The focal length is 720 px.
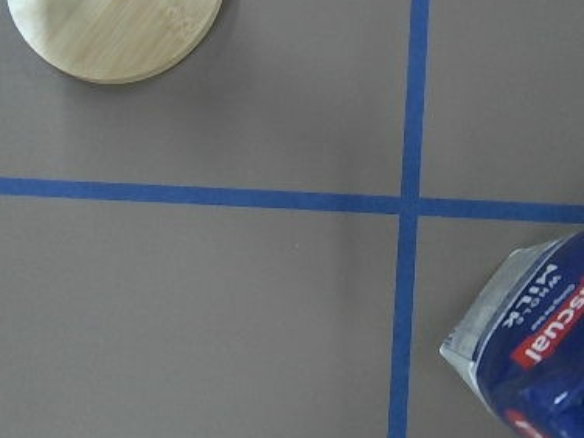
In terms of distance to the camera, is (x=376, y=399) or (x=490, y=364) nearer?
(x=490, y=364)

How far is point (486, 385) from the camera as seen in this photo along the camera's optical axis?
254mm

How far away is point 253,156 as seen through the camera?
16.00 inches

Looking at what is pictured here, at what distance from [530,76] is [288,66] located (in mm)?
132

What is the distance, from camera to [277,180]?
1.324ft

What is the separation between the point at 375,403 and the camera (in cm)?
38.5

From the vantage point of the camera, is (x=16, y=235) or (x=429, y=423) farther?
(x=16, y=235)

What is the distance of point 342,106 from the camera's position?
0.405 meters

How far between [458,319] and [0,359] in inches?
10.14

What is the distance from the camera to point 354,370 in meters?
0.388

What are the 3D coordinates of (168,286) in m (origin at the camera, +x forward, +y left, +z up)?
(0.403, 0.069, -0.038)

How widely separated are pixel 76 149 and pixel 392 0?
0.645 feet

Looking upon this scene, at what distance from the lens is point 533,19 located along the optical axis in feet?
1.314

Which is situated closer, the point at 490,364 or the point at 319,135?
the point at 490,364

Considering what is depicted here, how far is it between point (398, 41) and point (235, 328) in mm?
183

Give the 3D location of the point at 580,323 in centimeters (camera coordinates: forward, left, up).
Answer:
(23.2, -9.3, -3.4)

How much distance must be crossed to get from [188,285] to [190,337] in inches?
1.16

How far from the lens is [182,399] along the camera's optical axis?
0.395 m

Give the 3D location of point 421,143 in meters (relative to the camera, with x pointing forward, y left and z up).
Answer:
(0.399, -0.071, 0.041)

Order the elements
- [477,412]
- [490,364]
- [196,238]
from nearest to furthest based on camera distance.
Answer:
[490,364] < [477,412] < [196,238]

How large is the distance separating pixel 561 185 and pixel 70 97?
278 millimetres

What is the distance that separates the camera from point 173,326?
1.311 feet

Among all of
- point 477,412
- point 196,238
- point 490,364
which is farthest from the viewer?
point 196,238
